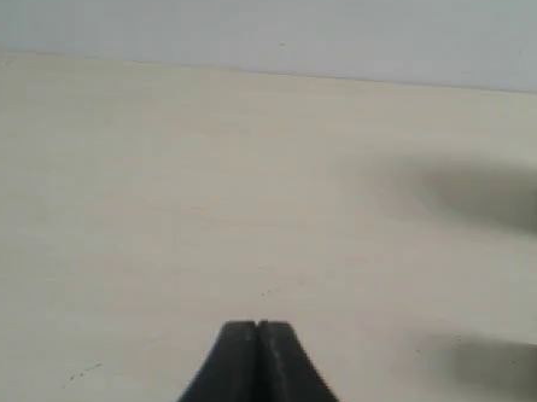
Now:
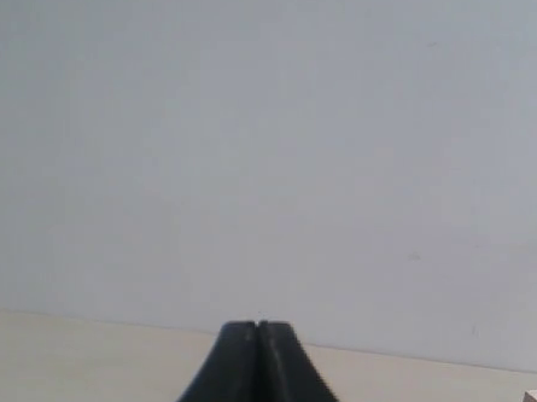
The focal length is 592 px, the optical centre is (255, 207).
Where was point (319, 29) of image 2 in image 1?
out of view
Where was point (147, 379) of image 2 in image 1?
[171, 114]
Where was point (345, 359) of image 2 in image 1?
[377, 90]
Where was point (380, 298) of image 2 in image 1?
[420, 21]
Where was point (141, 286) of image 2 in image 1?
[155, 20]
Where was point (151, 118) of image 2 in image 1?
out of view
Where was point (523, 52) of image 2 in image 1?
out of view
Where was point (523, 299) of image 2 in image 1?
out of view
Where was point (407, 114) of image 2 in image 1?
out of view
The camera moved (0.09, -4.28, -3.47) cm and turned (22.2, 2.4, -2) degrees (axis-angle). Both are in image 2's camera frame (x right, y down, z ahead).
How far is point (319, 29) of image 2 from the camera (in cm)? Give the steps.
Match in image 1: out of view, so can't triangulate
Depth by eye ≈ 62.0 cm
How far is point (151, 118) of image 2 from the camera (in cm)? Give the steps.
Match in image 1: out of view, so can't triangulate
Depth by eye ≈ 65.9 cm
